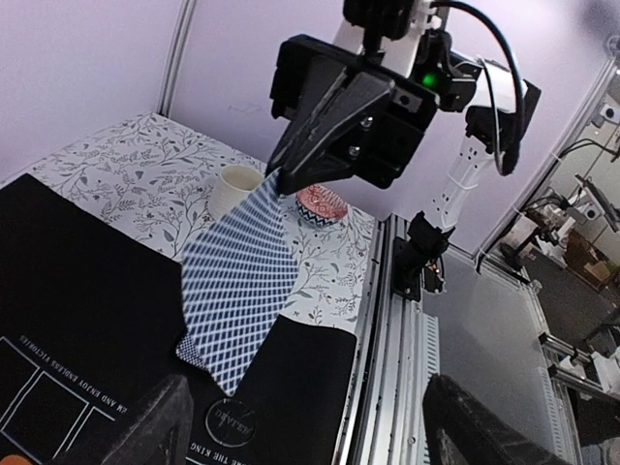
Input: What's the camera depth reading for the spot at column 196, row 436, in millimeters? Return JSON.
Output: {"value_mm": 306}
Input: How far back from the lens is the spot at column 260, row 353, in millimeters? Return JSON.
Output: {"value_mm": 428}
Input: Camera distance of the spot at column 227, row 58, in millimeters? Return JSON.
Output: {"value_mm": 781}
